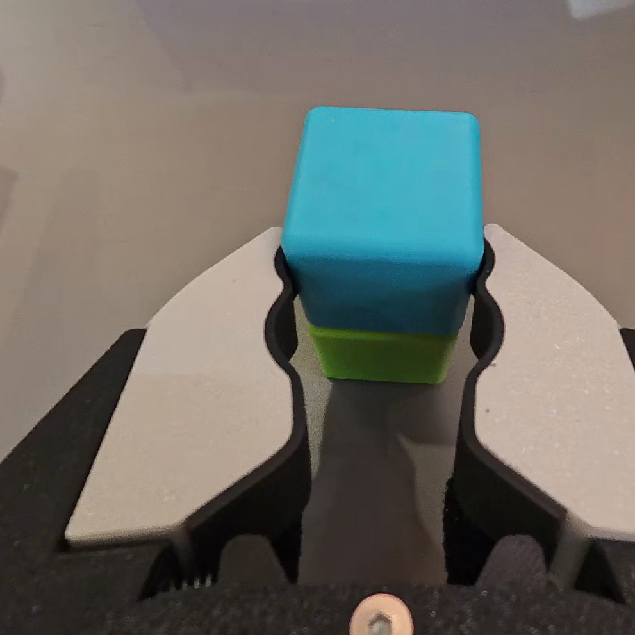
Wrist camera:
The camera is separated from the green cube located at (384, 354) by 14.9 cm.
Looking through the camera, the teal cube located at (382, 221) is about 10.4 cm away.
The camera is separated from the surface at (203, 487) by 7.1 cm.
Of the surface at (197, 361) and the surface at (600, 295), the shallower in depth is the surface at (197, 361).
